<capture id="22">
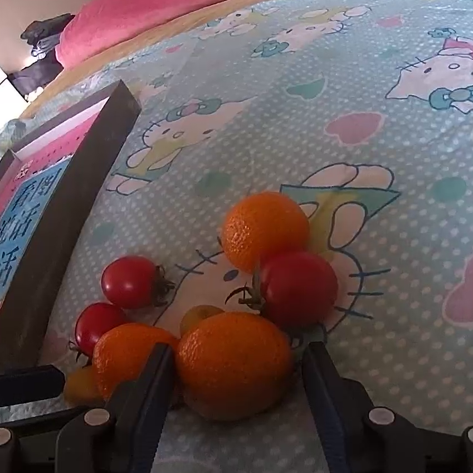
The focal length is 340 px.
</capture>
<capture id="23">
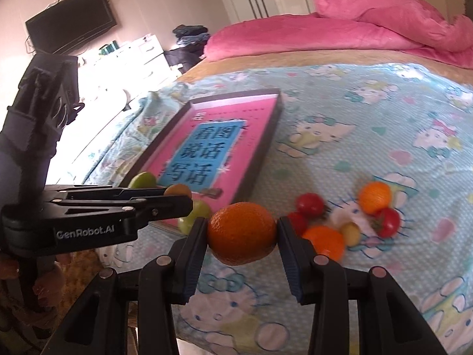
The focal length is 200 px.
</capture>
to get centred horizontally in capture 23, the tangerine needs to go left.
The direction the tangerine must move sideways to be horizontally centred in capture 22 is right.
